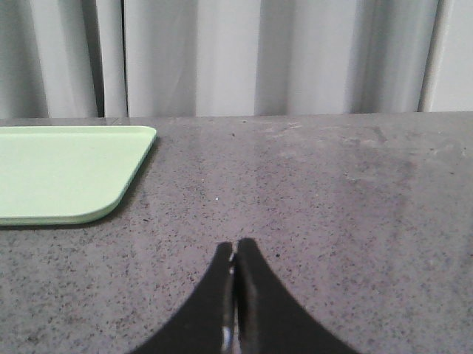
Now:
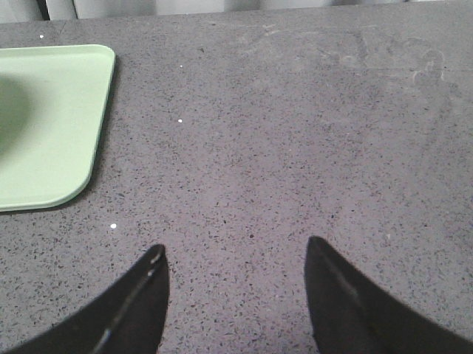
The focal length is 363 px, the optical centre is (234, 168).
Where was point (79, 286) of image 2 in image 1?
[88, 287]
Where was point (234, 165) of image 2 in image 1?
[260, 204]
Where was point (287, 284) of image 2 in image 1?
[318, 296]
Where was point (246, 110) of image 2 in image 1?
[272, 170]
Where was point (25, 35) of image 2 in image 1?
[81, 125]
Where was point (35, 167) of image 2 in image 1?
[68, 198]
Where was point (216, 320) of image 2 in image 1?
hidden
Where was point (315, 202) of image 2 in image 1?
[346, 232]
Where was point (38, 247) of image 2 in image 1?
[53, 254]
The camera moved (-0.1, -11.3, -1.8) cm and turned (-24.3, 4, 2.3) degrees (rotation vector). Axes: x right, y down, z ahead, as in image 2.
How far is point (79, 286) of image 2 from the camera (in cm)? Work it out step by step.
Same point in image 1: (88, 287)
Lens distortion: small
With the camera's turn undone = (88, 287) rotated by (24.3, -4, -2.3) degrees = (67, 136)
Shift in y = 136 − 286 = -150 px
Pixels from centre = 136 − 168 = -32 px
Depth = (focal length × move down − pixels from centre × move ahead) ÷ shift = (363 × (-11.3) − (-32) × (-1.8)) ÷ (-150) = (-4101.9 − 57.6) ÷ (-150) = -4159.5 ÷ (-150) = 27.7 cm
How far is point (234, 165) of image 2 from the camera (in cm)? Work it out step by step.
Same point in image 1: (260, 204)
Lens distortion: small
With the camera's turn undone = (260, 204) rotated by (24.3, -4, -2.3) degrees = (233, 45)
Shift in y = 45 − 165 = -120 px
Pixels from centre = 45 − 168 = -123 px
Depth = (focal length × move down − pixels from centre × move ahead) ÷ shift = (363 × (-11.3) − (-123) × (-1.8)) ÷ (-120) = (-4101.9 − 221.4) ÷ (-120) = -4323.3 ÷ (-120) = 36.0 cm
